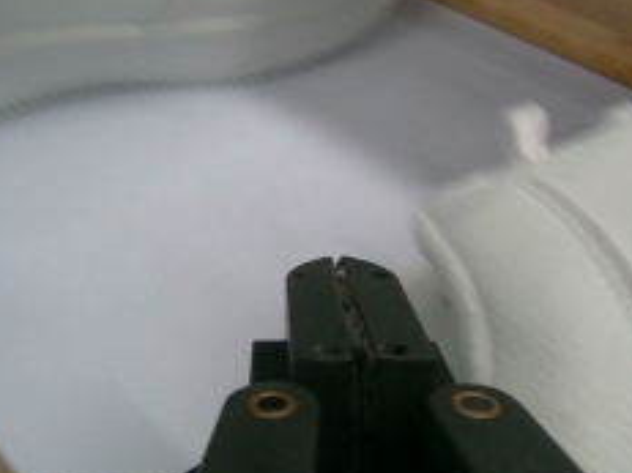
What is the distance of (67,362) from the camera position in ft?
0.578

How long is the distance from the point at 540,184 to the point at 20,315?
16.3 centimetres

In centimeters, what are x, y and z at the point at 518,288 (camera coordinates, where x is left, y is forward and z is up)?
(-4.7, 14.2, -1.2)

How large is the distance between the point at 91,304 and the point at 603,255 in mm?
151

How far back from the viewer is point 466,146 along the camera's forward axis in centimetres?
24.4

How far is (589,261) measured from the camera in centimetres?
15.1

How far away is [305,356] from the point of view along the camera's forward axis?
0.080m

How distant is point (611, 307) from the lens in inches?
5.55

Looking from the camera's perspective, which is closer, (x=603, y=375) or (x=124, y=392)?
(x=603, y=375)

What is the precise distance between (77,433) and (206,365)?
0.135ft

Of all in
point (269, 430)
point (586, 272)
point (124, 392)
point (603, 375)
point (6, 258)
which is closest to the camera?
point (269, 430)

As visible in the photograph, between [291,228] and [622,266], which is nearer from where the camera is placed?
[622,266]

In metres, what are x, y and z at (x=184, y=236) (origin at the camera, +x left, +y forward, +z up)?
(0.047, 0.209, 0.000)

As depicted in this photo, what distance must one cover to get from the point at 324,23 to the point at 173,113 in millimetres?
74

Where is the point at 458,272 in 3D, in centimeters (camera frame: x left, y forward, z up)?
(-3.5, 14.9, -0.9)

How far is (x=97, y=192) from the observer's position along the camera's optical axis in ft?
0.722

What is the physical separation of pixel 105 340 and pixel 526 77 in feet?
0.689

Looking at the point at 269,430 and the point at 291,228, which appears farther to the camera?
the point at 291,228

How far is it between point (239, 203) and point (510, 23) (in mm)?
165

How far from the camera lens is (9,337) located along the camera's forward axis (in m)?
0.181

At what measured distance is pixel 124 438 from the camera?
162 millimetres

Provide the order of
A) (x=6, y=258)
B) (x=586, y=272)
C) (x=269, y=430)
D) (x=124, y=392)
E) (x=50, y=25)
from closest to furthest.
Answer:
(x=269, y=430) < (x=586, y=272) < (x=124, y=392) < (x=6, y=258) < (x=50, y=25)

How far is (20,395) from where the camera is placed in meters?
0.169
